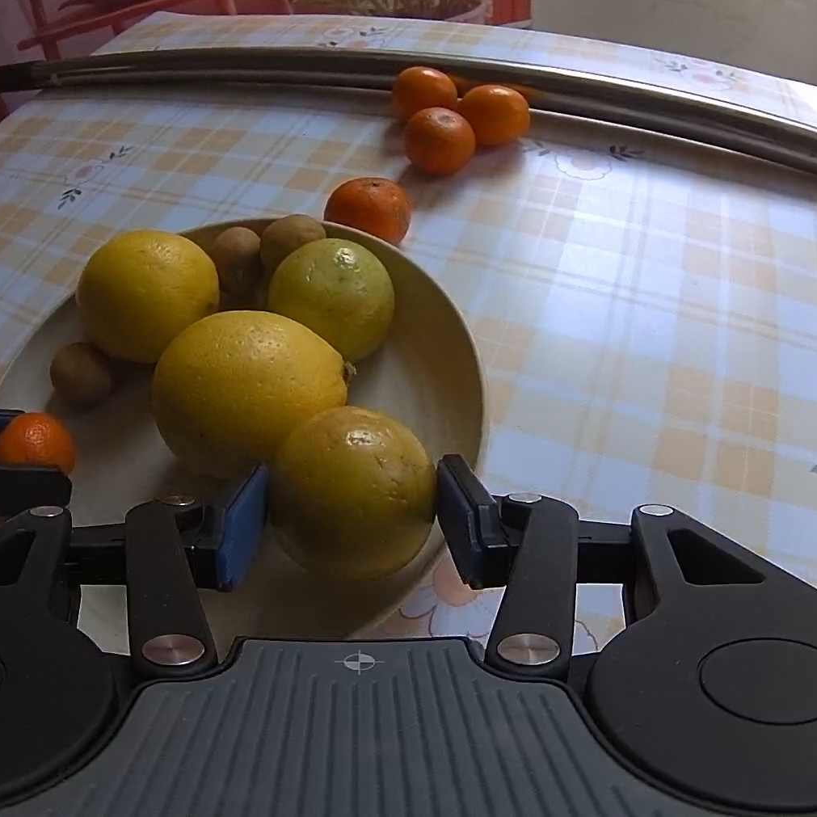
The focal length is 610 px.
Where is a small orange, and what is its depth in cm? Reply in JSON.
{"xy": [440, 136], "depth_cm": 29.6}
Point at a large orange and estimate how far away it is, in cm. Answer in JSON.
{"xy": [499, 115], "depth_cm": 30.8}
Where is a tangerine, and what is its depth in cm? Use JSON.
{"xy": [418, 89], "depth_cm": 32.8}
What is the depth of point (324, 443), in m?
0.131
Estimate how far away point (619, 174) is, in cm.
29.6
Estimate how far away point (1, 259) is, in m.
0.335
